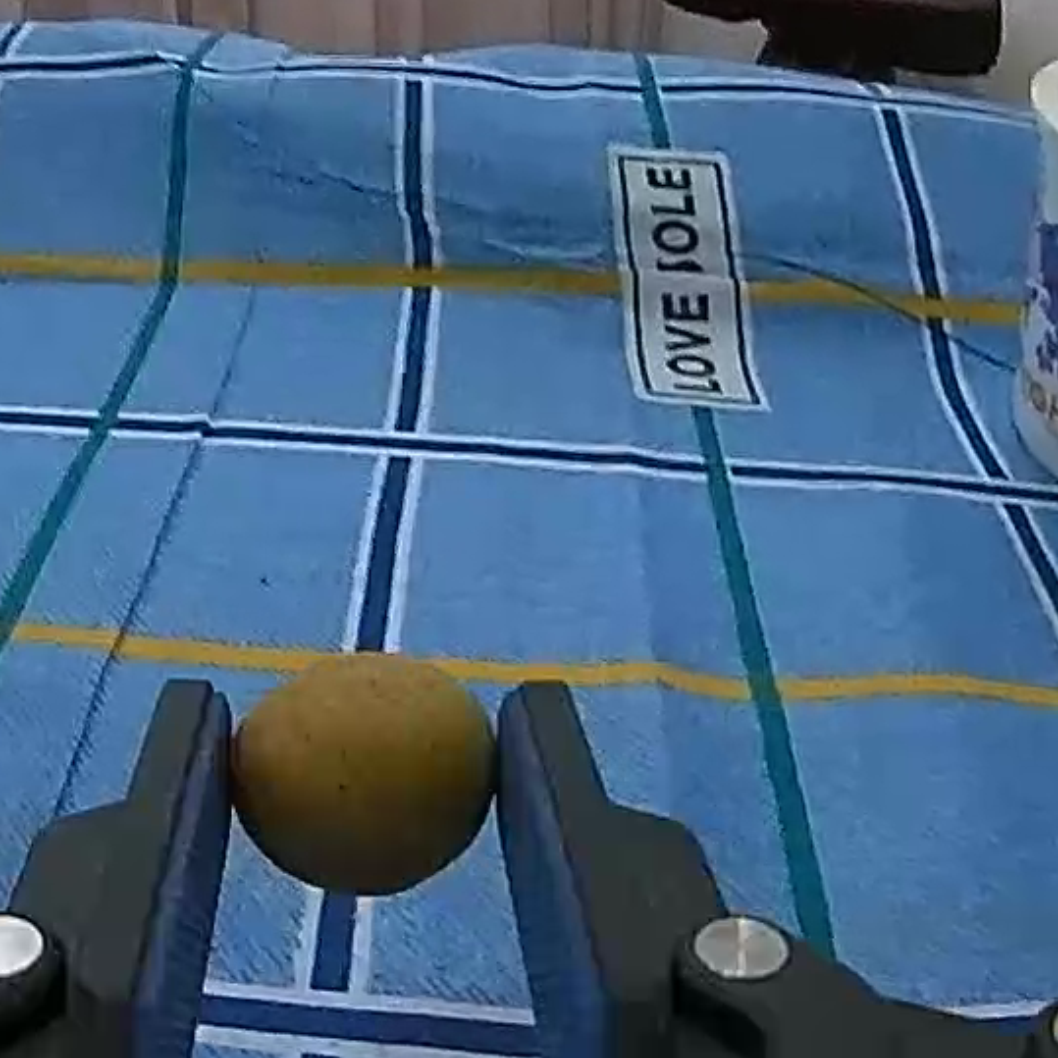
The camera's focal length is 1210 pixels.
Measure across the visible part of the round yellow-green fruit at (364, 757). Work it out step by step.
True span: about 2.5 cm
Opposite edges: (364, 652), (364, 896)
Span in the image = 896 - 652 = 244 px
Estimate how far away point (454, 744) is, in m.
0.115
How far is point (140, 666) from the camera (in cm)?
22.8
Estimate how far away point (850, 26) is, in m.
1.755
